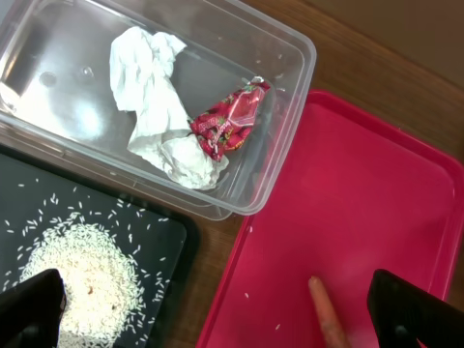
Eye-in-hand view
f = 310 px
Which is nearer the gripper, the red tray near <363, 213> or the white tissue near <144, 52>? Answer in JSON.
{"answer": "white tissue"}
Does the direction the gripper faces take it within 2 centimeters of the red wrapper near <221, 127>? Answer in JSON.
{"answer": false}
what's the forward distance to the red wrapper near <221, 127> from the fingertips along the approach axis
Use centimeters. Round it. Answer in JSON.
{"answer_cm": 27}
